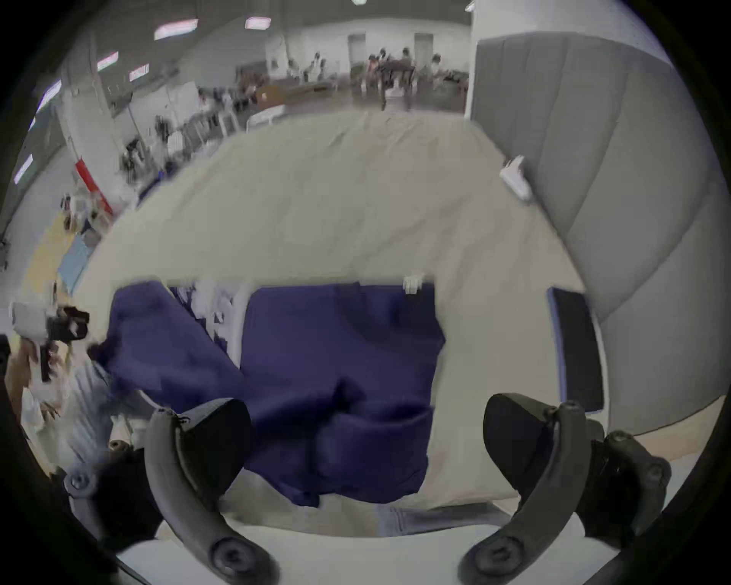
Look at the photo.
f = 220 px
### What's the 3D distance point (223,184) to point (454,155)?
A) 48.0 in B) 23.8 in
B) 23.8 in

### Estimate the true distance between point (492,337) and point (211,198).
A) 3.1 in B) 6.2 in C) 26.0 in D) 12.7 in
C) 26.0 in

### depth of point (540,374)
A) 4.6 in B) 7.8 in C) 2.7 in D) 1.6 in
B) 7.8 in

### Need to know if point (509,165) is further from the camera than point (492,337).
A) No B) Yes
B) Yes

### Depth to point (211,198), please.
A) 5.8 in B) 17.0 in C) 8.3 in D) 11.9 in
B) 17.0 in

